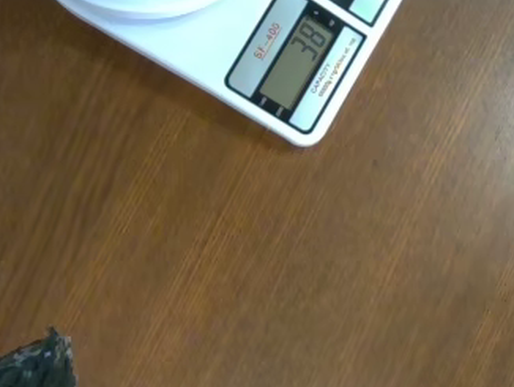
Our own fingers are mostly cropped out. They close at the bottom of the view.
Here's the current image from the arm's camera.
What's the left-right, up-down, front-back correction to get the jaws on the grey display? To get to the grey display: 1 cm left, 2 cm up and 22 cm forward.
